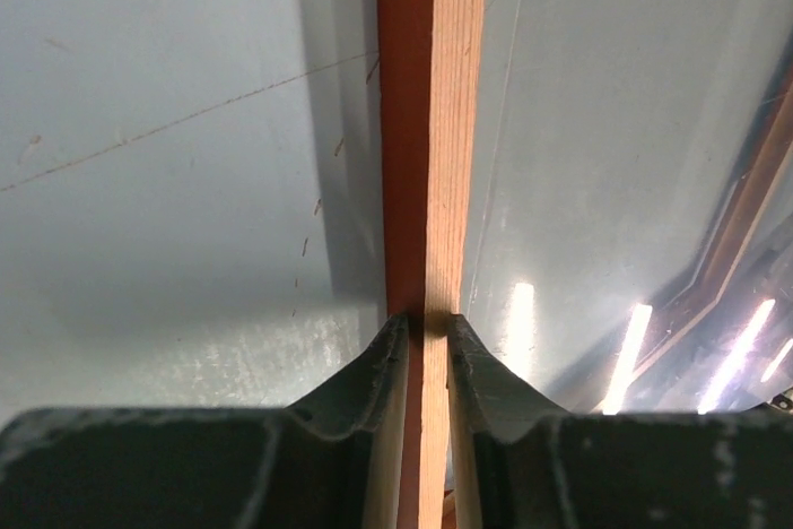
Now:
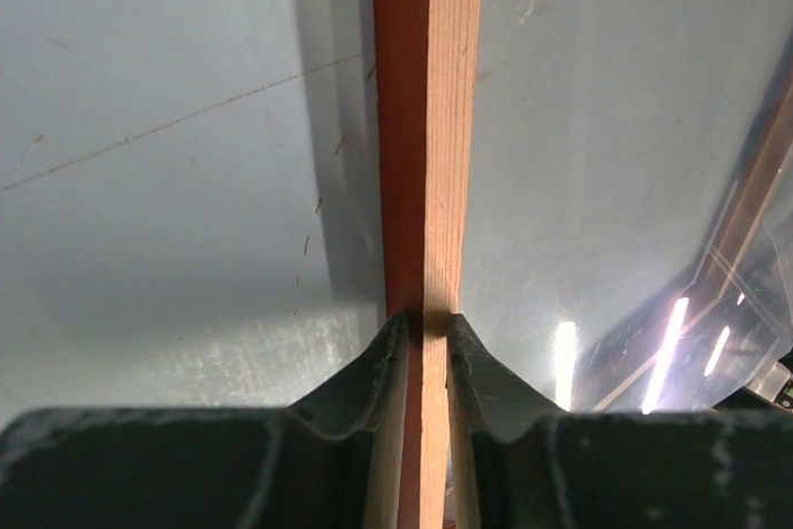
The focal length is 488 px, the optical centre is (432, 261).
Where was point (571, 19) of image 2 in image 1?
[572, 20]
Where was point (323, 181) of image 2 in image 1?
[323, 182]
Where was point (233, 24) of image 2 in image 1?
[233, 24]
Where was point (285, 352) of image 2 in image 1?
[283, 353]
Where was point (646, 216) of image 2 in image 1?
[645, 217]
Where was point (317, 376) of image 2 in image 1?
[316, 378]
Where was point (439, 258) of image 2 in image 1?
[440, 260]
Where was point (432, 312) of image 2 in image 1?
[432, 312]
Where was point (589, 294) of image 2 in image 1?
[587, 294]
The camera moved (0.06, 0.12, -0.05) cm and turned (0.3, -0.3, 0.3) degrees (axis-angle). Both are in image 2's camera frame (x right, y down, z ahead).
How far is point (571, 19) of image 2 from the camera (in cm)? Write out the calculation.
Match in image 1: (572, 20)
Lens distortion: small
Corrected for the turn = (572, 20) rotated by (-0.3, 0.3, -0.3) degrees = (573, 22)
Shift in y = 22 - 19 = 3 px, too small to triangulate
Depth ≈ 15.4 cm
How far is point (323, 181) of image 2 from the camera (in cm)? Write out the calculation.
Match in image 1: (323, 182)
Lens distortion: small
Corrected for the turn = (323, 182) rotated by (-0.3, 0.3, -0.3) degrees = (325, 185)
Shift in y = 185 - 181 = 4 px, too small to triangulate
Depth ≈ 12.0 cm
